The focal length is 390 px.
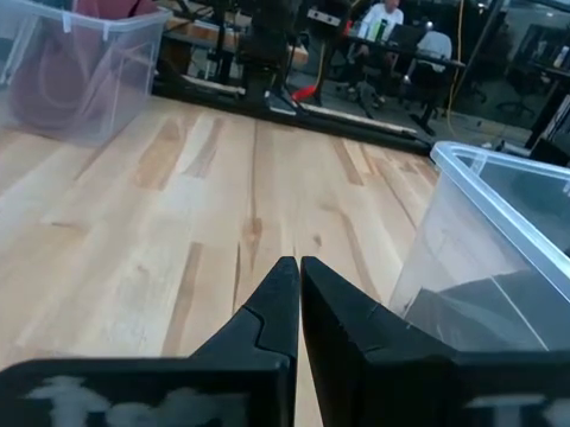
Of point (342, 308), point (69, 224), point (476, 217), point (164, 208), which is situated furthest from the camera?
point (164, 208)

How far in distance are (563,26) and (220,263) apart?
4.851m

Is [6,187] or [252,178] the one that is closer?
[6,187]

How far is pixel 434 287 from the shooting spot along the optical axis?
11.74 inches

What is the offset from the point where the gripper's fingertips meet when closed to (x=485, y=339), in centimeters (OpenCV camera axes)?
(11.4, 5.7, 12.6)

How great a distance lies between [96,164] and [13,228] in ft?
0.462

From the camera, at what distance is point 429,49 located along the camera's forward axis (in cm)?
401.9

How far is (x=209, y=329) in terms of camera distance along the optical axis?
0.914 feet

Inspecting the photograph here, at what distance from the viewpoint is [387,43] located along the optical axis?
395.7cm

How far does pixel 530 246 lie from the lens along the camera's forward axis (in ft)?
0.641

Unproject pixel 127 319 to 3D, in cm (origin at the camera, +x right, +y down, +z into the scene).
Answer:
(-11.1, 7.5, 26.6)

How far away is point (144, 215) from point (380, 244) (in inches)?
10.16

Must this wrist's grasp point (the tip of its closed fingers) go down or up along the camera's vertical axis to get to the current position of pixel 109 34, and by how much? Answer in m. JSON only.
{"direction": "up", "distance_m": 0.211}

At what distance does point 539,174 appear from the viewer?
1.019ft

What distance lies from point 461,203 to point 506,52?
4701 millimetres

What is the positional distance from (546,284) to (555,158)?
3.676m

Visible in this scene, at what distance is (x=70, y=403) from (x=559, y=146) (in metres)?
3.885

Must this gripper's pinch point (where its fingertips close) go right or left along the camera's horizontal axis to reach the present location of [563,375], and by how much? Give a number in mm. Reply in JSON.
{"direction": "right", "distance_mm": 21}

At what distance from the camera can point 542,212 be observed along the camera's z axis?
32.7 cm

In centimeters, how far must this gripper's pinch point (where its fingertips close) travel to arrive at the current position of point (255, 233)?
28.9

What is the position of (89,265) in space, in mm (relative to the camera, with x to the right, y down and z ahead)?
(-156, 41, 299)

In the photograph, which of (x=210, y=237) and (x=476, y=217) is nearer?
(x=476, y=217)

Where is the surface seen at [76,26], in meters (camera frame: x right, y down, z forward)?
(-0.224, -0.201, 0.399)

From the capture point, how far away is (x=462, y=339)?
0.255m

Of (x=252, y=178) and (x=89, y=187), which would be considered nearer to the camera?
(x=89, y=187)

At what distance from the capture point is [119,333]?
10.02 inches

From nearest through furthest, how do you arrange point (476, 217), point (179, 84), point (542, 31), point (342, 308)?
point (342, 308)
point (476, 217)
point (179, 84)
point (542, 31)
